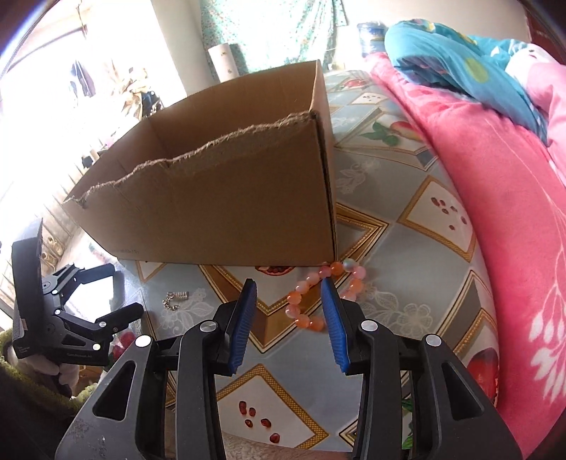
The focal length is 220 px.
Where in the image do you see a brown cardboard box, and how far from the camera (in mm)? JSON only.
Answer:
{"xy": [226, 198], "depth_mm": 114}

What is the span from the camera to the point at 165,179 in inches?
4.15

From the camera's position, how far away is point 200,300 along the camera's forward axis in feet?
0.593

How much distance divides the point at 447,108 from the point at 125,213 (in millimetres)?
393

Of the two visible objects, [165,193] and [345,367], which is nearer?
[345,367]

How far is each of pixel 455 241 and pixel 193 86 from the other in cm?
214.8

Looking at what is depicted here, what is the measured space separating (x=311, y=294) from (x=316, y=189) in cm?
8.2

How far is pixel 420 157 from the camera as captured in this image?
6.96 inches

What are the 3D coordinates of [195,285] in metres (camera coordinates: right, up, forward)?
(-0.089, -0.051, 0.191)

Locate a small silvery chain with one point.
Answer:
[167, 305]

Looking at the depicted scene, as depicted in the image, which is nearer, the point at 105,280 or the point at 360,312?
the point at 360,312

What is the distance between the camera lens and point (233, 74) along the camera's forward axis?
1587 mm

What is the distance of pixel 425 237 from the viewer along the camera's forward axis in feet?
0.412

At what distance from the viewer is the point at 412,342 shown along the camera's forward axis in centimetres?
7.0

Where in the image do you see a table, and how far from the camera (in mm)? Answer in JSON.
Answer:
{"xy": [417, 283], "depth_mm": 110}

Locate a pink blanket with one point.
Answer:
(495, 198)

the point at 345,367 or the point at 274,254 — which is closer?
the point at 345,367

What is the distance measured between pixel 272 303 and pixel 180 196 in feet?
0.328

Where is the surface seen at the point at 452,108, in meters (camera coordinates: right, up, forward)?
(0.226, 0.170, 0.200)

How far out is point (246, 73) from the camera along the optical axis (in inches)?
67.25

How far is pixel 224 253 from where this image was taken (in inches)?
6.66
